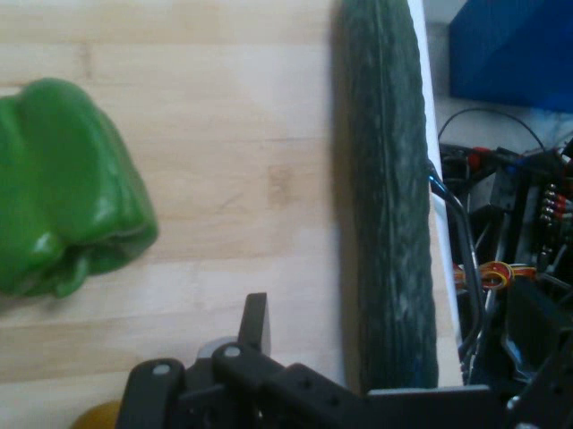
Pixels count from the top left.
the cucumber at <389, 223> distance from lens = 261 mm
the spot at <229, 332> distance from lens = 265 mm
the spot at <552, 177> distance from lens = 593 mm
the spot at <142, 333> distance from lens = 258 mm
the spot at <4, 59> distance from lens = 282 mm
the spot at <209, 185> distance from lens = 283 mm
